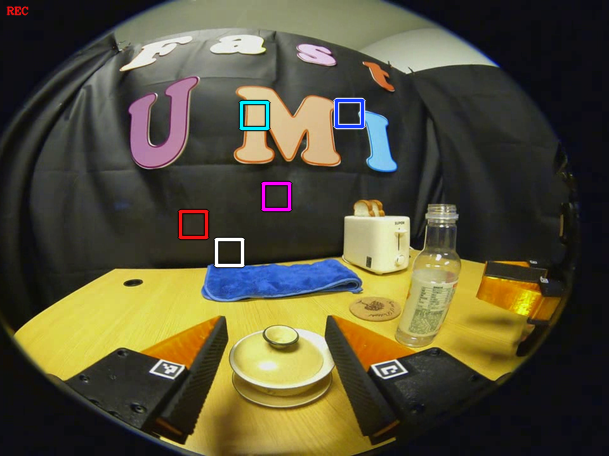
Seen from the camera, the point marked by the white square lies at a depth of 56 centimetres.
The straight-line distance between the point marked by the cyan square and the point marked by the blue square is 34 centimetres.
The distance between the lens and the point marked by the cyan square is 49 centimetres.
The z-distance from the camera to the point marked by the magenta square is 56 centimetres.
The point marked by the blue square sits 61 centimetres from the camera.
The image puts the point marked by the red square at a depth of 51 centimetres.
